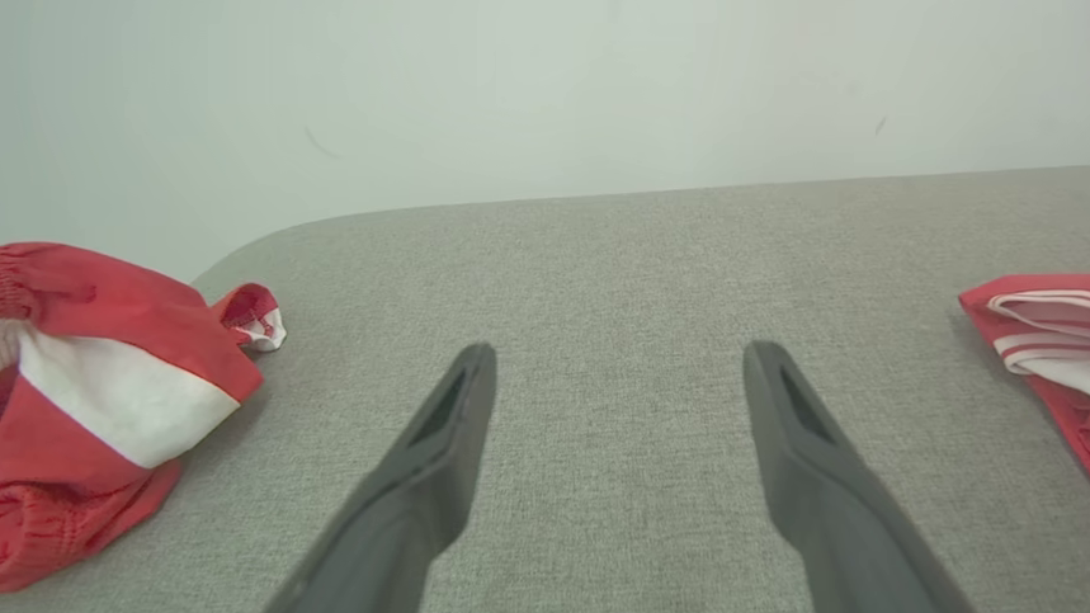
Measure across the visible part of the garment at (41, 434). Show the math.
Real size ≈ 12.2 cm
Edges: (41, 244), (41, 576)
Size in pixels = 576 - 244 = 332 px
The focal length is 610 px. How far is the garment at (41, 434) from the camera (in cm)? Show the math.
Distance = focal length × real size / size in pixels = 610 × 12.2 / 332 = 22.4 cm
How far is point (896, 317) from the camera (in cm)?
30.0
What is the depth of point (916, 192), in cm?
44.1
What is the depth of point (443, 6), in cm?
57.1
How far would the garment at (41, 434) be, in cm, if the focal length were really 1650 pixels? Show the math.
Distance = focal length × real size / size in pixels = 1650 × 12.2 / 332 = 60.6 cm
